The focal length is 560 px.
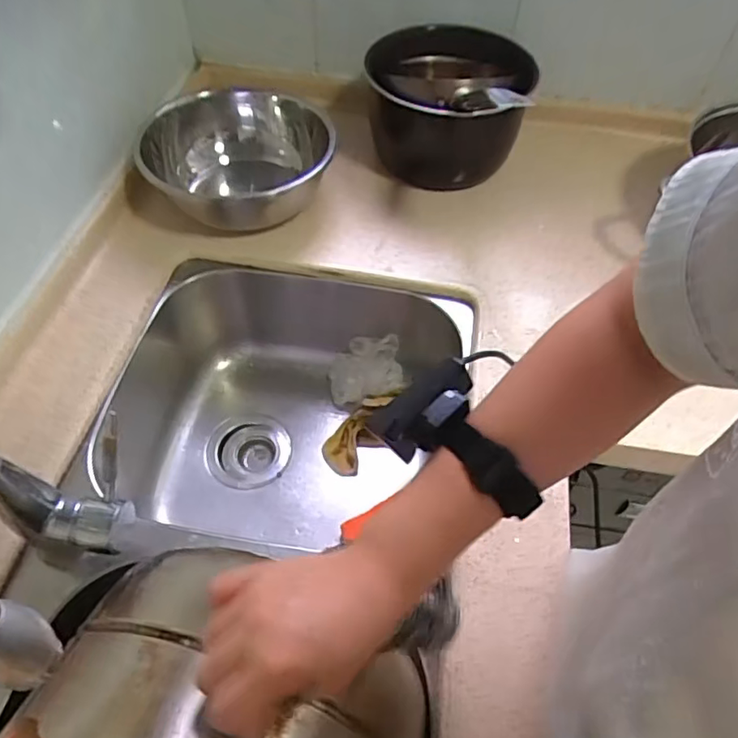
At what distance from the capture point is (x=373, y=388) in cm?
79.9

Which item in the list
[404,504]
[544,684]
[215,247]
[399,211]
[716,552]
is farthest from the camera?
[399,211]

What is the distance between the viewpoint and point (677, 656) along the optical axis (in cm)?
20.5

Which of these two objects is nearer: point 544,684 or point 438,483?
point 438,483

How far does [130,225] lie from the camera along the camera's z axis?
0.757 metres

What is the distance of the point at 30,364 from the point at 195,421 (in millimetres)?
219

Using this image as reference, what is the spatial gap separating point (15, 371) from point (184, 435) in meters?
0.222

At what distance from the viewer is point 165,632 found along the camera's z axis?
360 millimetres

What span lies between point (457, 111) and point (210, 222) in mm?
340

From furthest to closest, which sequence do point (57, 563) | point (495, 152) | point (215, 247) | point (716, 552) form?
point (495, 152)
point (215, 247)
point (57, 563)
point (716, 552)

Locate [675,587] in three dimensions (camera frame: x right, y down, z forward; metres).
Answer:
(0.119, 0.085, 0.219)

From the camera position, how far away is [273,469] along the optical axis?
2.435ft

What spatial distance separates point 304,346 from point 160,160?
31.6cm

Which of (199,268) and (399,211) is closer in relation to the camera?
(199,268)

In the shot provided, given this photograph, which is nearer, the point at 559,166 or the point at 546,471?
the point at 546,471

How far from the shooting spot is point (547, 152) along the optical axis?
2.846 ft

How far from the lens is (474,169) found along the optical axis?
0.969 metres

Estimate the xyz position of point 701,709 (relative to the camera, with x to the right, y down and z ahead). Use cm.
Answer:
(11.3, 11.5, 19.1)

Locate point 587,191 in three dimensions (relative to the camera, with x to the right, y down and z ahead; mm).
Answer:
(342, -278, 883)

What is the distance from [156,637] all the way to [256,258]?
0.474 metres

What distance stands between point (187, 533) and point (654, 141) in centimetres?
91.0

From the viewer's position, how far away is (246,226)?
29.18 inches

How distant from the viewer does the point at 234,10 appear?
44.10 inches
